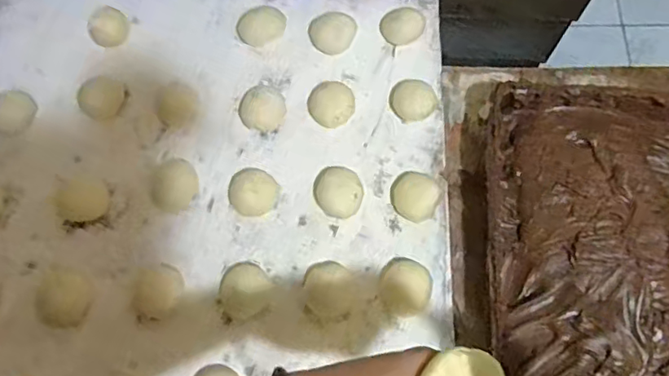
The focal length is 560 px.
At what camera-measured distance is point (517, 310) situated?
624 mm

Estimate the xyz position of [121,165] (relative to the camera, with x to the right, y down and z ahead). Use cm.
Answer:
(-25.4, -2.6, 67.2)

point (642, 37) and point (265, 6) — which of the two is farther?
point (642, 37)

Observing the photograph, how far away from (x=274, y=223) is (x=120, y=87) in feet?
0.873

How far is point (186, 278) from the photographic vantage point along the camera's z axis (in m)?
0.632

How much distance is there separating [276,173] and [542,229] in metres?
0.314

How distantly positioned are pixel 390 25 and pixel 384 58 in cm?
4.6

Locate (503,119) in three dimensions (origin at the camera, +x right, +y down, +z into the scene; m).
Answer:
(0.208, -0.084, 0.690)

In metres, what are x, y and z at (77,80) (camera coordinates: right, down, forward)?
(-0.321, -0.134, 0.702)

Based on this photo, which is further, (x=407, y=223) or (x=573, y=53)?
(x=573, y=53)

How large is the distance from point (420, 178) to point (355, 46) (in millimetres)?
194

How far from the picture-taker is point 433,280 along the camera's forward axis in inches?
24.43

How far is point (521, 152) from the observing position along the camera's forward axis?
0.677 m

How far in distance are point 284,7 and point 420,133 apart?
241 mm

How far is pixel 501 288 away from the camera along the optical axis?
63.2 centimetres

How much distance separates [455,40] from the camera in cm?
121.0

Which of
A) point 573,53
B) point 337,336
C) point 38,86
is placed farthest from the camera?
point 573,53

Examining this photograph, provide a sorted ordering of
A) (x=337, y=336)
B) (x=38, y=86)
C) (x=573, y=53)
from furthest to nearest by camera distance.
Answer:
(x=573, y=53) → (x=38, y=86) → (x=337, y=336)

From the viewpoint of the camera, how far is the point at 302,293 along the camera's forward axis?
2.077 feet

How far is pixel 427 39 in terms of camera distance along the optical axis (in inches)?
28.19

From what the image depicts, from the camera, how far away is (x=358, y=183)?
654mm

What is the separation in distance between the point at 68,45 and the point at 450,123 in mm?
492

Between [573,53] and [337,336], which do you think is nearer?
[337,336]
